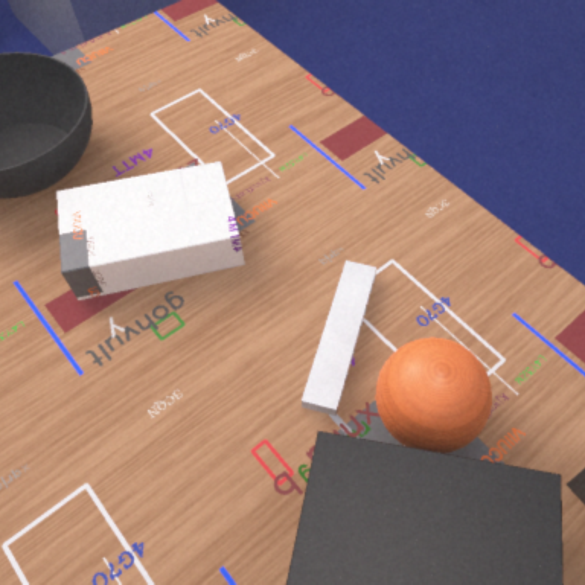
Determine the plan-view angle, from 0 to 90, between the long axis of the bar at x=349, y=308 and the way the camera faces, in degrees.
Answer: 21
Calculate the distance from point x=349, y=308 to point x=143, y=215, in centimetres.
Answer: 15.5
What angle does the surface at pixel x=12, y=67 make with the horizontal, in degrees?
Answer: 81
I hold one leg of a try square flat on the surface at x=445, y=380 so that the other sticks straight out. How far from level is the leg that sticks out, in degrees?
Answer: 80
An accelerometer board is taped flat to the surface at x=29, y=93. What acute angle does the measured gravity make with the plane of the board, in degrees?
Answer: 32
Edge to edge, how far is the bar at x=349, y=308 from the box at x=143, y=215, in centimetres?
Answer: 7.1
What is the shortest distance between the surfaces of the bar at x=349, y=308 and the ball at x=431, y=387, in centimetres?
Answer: 2.5
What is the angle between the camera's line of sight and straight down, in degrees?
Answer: 33
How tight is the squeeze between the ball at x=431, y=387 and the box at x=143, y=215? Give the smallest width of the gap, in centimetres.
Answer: 13.4
